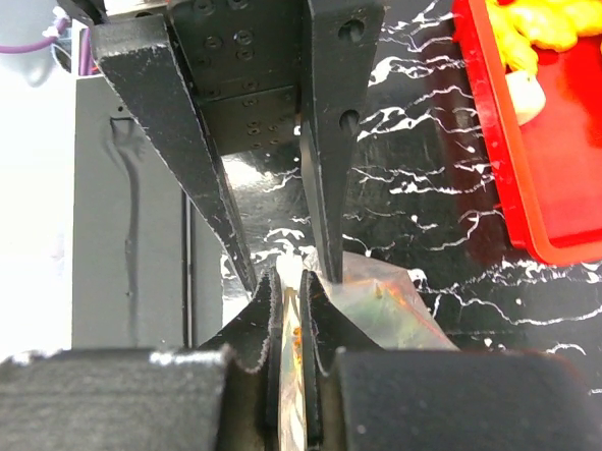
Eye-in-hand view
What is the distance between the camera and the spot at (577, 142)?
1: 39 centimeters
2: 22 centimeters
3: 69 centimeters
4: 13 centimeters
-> 1
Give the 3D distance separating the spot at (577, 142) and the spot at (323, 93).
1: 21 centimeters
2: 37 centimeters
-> 2
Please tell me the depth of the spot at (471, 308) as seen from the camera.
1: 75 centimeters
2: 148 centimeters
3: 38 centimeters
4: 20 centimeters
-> 3
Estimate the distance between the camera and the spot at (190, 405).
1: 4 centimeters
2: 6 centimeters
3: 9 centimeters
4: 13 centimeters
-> 1
